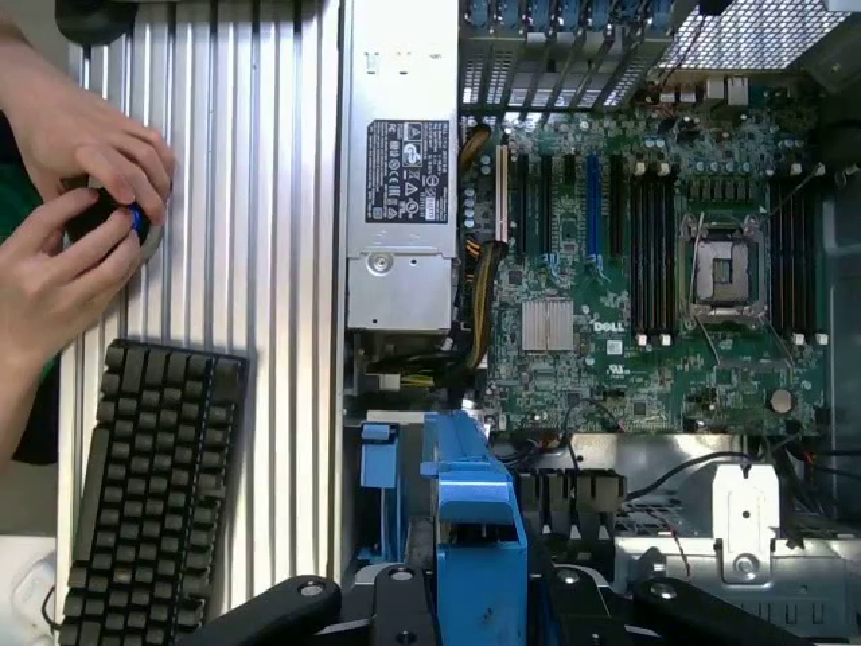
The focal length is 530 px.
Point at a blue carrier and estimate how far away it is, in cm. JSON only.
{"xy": [470, 518], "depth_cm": 10.8}
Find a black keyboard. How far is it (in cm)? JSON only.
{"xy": [147, 498], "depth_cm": 44.8}
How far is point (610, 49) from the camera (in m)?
0.38
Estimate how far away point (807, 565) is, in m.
0.37
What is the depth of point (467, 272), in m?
0.44
